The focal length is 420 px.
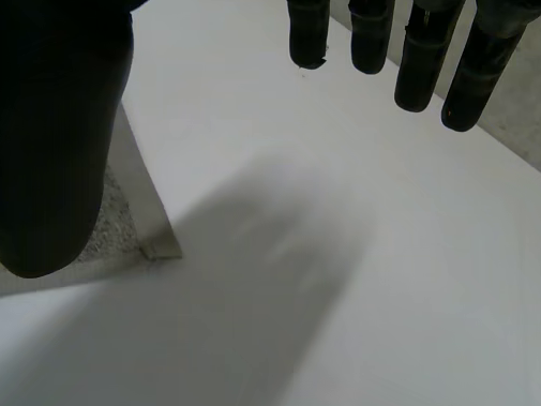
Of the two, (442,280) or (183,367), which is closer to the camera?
(183,367)

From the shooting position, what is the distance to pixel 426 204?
1.175 ft

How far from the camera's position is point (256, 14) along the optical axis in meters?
0.495

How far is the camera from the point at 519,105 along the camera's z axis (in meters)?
0.594

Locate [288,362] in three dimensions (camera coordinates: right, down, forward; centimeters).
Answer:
(0.8, 7.4, 19.3)

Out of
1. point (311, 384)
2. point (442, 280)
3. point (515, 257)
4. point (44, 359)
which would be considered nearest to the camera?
point (44, 359)

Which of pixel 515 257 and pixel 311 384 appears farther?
pixel 515 257

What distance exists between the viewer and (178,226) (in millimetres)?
218

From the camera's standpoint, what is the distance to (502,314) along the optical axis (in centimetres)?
30.2

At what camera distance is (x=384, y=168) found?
0.367 m

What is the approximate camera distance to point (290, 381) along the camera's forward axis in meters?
0.187

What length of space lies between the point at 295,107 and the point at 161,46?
0.389 ft

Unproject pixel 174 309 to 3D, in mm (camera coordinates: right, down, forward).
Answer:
(-42, 46, 185)

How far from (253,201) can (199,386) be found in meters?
0.119

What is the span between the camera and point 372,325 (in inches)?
9.16

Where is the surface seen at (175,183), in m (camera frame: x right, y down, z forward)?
(-0.053, -0.011, 0.239)

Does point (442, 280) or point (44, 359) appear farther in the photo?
point (442, 280)

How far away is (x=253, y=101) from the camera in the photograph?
34.4 centimetres

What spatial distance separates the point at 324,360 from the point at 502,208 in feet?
1.097

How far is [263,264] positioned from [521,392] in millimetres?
189

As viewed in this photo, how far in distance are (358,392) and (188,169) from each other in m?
0.153

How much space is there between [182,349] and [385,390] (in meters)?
0.105

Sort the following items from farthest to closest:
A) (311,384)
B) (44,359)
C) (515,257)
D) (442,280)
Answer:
(515,257) > (442,280) > (311,384) > (44,359)
